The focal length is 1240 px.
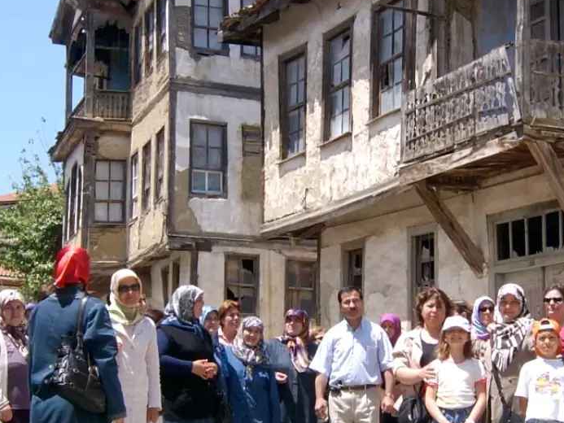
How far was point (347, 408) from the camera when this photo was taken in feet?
34.0

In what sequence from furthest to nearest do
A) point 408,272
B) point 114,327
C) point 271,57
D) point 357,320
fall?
1. point 271,57
2. point 408,272
3. point 357,320
4. point 114,327

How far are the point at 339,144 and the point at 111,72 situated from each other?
13.5 m

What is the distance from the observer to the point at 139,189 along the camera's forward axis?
29741 millimetres

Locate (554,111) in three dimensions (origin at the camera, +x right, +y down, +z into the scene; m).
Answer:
(3.24, -1.20, 14.66)

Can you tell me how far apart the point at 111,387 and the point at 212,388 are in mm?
3477

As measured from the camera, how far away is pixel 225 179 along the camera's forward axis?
2761cm

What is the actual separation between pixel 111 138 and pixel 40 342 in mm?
24457

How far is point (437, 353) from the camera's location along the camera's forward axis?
9146 mm

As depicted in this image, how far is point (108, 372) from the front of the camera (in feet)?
22.3

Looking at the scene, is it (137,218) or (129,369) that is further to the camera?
(137,218)

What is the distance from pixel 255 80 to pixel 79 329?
21.6 metres

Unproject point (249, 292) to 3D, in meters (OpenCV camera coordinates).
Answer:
(-0.72, 1.79, 27.49)

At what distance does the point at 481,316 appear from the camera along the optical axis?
393 inches

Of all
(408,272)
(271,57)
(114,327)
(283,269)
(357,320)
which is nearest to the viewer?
(114,327)

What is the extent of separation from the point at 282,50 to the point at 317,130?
2450 mm

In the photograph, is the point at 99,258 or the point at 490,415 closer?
the point at 490,415

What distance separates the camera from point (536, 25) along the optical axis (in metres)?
16.5

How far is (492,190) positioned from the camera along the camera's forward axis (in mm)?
17194

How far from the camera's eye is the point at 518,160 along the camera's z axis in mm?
15948

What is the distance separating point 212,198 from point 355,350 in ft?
56.4

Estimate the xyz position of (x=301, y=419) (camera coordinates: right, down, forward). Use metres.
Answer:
(0.18, 1.98, 11.74)

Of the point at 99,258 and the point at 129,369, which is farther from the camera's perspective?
the point at 99,258
